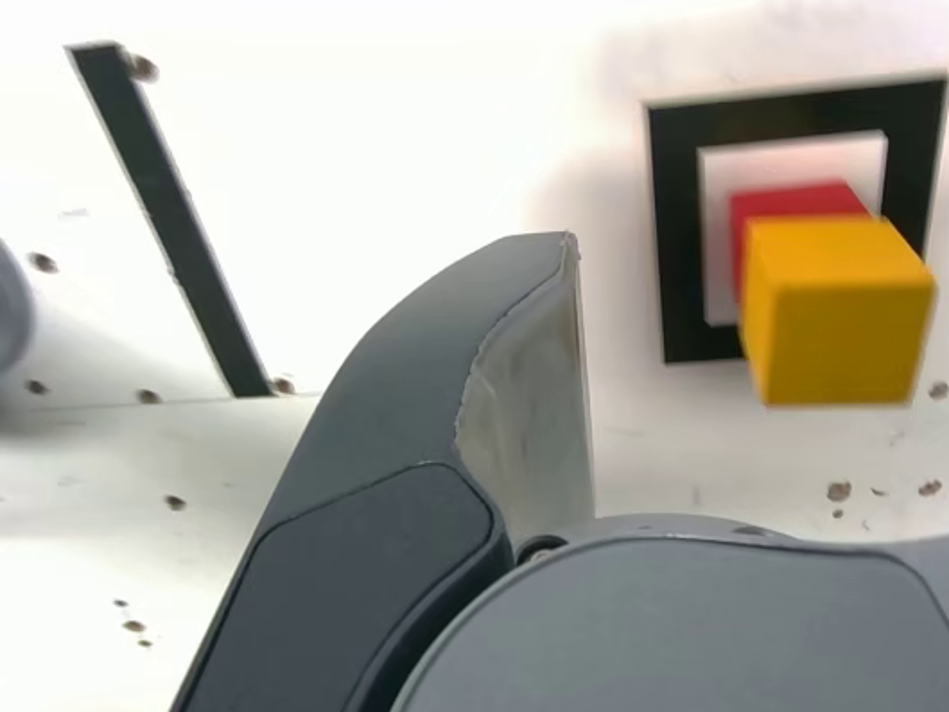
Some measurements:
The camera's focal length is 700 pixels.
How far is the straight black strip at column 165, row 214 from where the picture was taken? Somewhere near 26.3 centimetres.
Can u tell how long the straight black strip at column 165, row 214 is I'd guess 14.8 centimetres.
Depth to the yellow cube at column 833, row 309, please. 18.2 centimetres or so.
